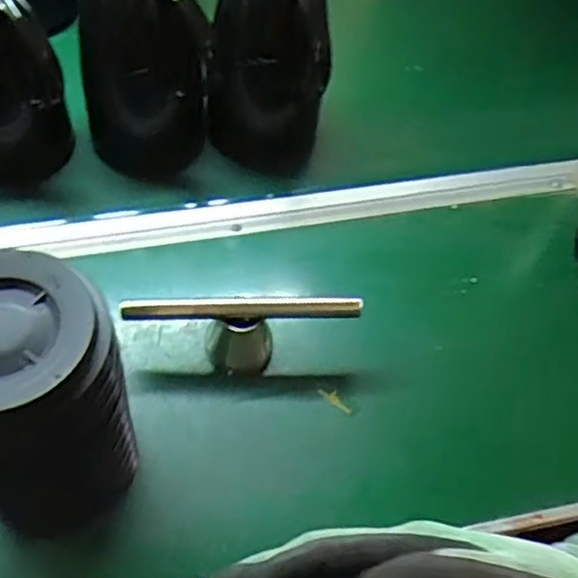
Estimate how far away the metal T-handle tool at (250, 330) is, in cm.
57.0
